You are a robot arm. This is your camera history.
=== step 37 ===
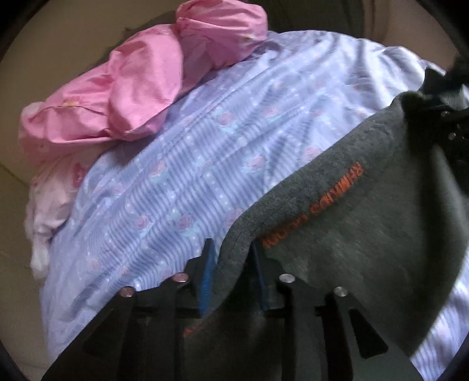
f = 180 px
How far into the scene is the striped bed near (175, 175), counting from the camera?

19.9 cm.

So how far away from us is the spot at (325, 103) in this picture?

19.1 cm.

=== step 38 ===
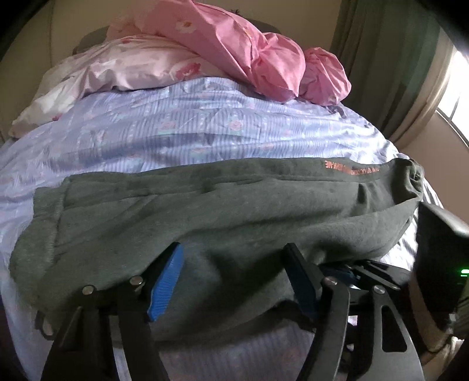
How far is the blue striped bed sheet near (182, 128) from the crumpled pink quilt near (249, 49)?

32.2 cm.

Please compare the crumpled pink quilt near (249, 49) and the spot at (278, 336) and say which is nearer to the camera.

The spot at (278, 336).

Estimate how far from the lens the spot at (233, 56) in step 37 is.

35.8 cm.

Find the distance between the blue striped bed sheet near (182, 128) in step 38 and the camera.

23.6 cm.

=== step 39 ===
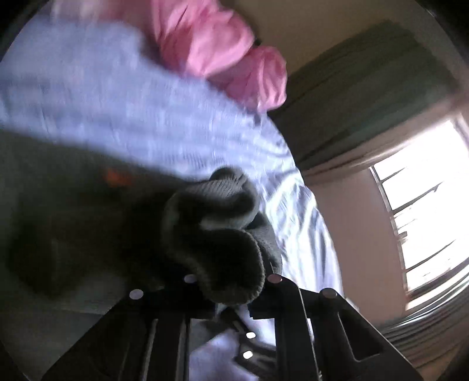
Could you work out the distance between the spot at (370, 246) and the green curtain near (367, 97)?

123.3 cm.

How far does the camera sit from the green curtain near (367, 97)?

103.1 cm.

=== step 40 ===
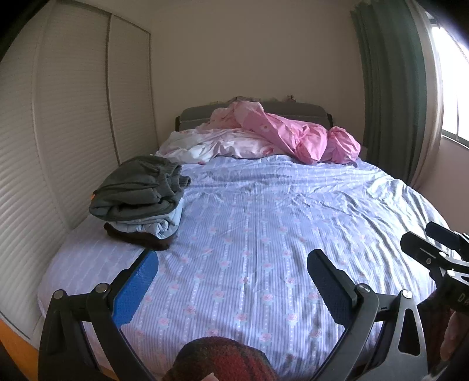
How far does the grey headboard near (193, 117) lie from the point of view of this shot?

193.7 cm.

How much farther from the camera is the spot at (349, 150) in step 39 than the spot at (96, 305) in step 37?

92.0 cm.

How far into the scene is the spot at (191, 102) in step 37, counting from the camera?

33.8 cm.

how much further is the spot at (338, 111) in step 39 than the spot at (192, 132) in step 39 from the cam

95.0 cm.

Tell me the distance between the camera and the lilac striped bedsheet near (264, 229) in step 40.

52.1 cm.

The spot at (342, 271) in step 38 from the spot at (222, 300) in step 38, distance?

11.0 cm.

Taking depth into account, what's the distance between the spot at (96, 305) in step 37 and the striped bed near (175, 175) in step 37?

25.3 cm.

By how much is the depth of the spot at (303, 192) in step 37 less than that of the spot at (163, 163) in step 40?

38.0 cm.

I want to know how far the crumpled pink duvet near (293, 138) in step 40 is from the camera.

92.7 cm.

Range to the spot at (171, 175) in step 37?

19.9 cm.

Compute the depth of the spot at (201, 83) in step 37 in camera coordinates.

39.0 cm.

